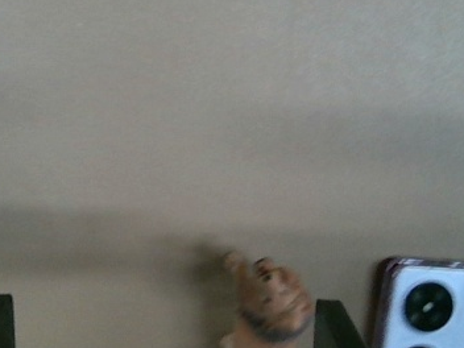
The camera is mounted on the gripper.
Does the claw lie to the left of the phone here? True or false?
Answer:
True
Would moving the gripper ahead by 200 millimeters carry its fingertips past the phone? True or false?
Answer:
True
